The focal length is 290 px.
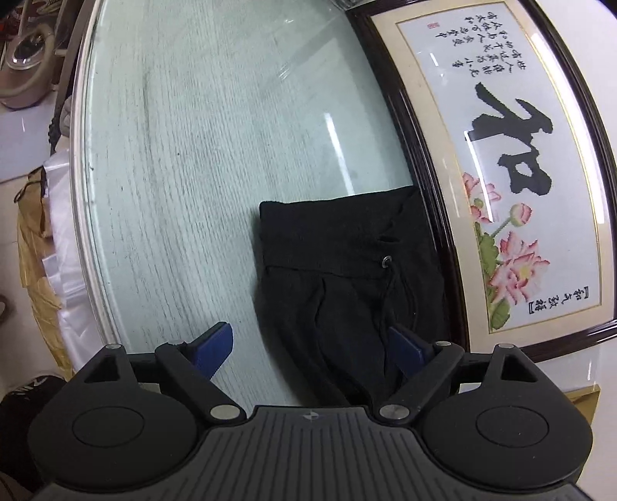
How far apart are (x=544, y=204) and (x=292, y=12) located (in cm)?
57.4

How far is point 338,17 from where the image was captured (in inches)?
18.28

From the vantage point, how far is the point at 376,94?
0.50 metres

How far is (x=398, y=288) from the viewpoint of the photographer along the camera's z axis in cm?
34.9

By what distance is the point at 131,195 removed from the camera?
0.15 m

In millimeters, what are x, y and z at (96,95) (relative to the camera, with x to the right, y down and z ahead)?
(-139, -107, 126)

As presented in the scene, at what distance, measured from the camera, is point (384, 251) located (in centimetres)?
32.5

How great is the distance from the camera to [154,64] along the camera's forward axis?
16.0 centimetres

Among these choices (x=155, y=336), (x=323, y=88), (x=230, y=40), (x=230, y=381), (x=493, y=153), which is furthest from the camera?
(x=493, y=153)

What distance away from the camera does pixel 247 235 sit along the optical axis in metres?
0.21

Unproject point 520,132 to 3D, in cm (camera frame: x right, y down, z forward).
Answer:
(41.9, -25.4, 41.8)

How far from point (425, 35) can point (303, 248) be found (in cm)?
59.1

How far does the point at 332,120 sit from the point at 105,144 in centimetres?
28.3

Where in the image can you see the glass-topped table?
[185, 162]

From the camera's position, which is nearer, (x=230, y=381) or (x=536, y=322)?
(x=230, y=381)

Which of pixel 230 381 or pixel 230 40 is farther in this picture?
pixel 230 40

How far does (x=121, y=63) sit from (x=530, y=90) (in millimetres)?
672

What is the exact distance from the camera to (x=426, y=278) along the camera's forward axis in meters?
0.40
